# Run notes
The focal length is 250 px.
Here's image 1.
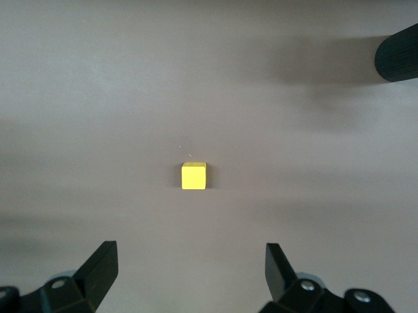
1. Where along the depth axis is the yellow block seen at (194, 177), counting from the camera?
The camera is separated from the yellow block seen at (194, 177) by 53.0 cm.
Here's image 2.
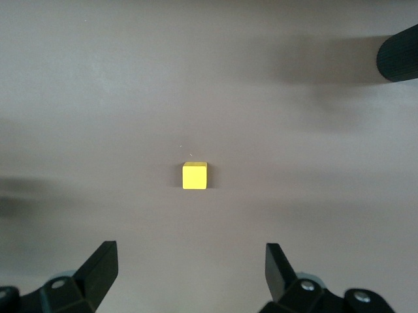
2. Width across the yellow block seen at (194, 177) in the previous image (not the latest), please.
The true width of the yellow block seen at (194, 177) in the previous image (not the latest) is 5.3 cm.
